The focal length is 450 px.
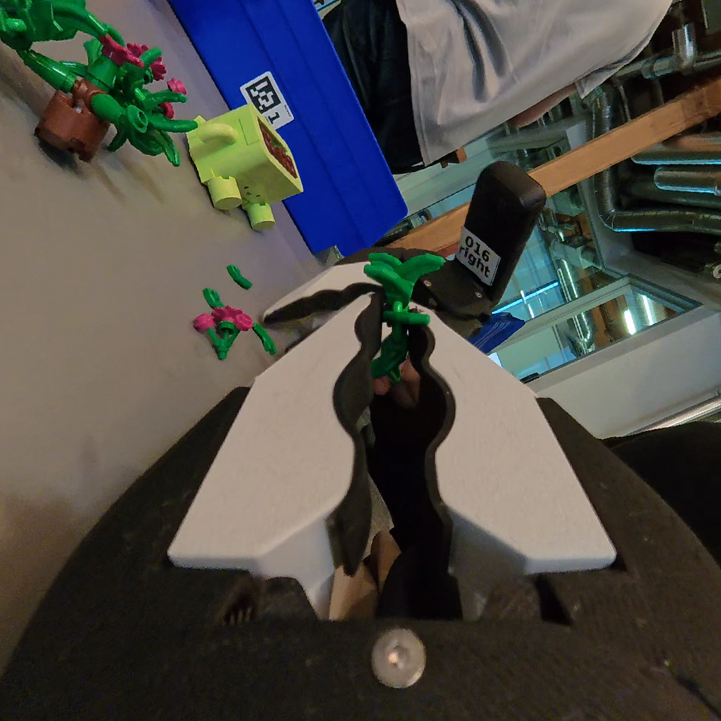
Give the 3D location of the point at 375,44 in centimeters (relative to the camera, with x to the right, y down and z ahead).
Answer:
(3.3, -53.2, 74.5)

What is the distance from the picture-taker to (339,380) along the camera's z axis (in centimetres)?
9.9

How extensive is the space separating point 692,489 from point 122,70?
15.76 inches

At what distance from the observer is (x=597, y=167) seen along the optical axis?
8.614ft

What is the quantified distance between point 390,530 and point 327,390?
29.7 cm

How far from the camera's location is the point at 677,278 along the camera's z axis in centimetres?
331.2

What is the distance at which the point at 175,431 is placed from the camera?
151 mm

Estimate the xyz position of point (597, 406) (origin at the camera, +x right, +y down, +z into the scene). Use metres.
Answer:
(1.700, 0.318, 3.035)

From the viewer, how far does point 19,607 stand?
9.1 centimetres

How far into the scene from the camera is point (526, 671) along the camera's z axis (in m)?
0.048

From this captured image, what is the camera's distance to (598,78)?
0.865m

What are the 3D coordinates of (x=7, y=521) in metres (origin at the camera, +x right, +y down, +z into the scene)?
(-0.067, 0.031, 0.096)

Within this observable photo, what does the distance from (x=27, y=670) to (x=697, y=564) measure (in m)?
0.086

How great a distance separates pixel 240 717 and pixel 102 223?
16.2cm

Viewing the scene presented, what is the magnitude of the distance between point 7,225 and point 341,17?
825mm

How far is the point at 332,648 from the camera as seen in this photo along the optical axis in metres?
0.052

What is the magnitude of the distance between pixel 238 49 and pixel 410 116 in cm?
51.2

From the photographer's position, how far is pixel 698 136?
2387mm
